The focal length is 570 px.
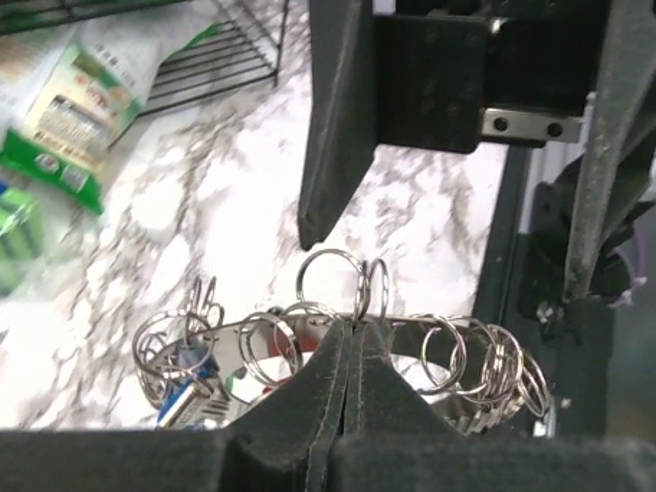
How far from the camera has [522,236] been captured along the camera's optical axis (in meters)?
0.647

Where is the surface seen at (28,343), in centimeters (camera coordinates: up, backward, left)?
(-7.9, -47.6, 24.2)

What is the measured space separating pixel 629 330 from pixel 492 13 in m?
0.531

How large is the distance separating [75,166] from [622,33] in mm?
477

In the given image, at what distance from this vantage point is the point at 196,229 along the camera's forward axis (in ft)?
1.853

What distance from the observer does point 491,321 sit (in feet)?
1.888

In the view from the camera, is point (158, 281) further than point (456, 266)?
No

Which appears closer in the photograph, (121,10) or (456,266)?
(121,10)

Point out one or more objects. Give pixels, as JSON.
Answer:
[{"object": "blue-headed key", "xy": [183, 397]}]

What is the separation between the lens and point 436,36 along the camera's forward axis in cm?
19.3

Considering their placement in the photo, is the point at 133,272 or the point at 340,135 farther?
the point at 133,272

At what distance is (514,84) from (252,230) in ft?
1.321

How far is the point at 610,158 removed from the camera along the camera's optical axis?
139mm

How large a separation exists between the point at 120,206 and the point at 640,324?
572 mm

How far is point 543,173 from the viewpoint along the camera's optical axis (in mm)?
712

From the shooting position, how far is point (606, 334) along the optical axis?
591mm

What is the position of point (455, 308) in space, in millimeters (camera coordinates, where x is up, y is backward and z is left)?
(-65, -575, -132)

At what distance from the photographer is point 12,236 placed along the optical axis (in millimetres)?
458
